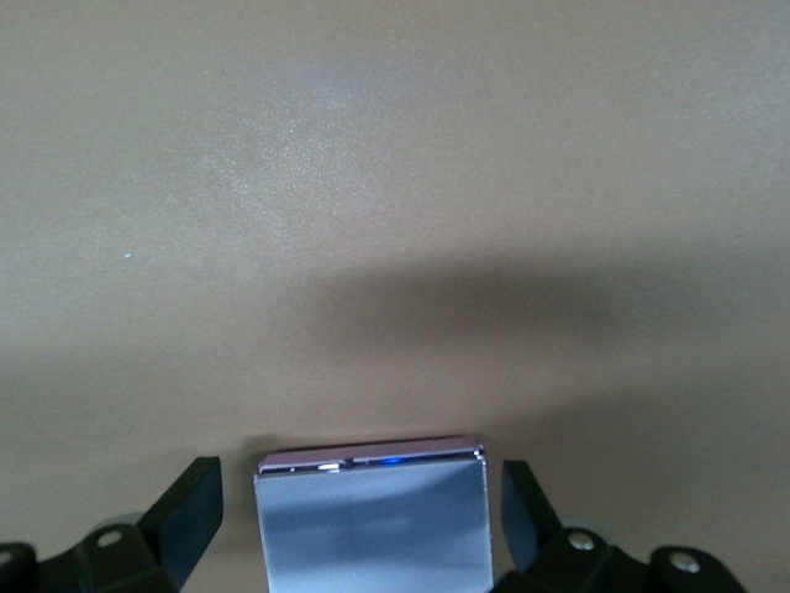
Input: How far to the left or right of where the gripper is pointing is the phone at x=388, y=518?
Output: Approximately 8 mm to the right.
Input: How much up or down, in end-effector terms, separates the jaws' aim from the phone at x=388, y=518?
Output: Around 8 mm down, I think.
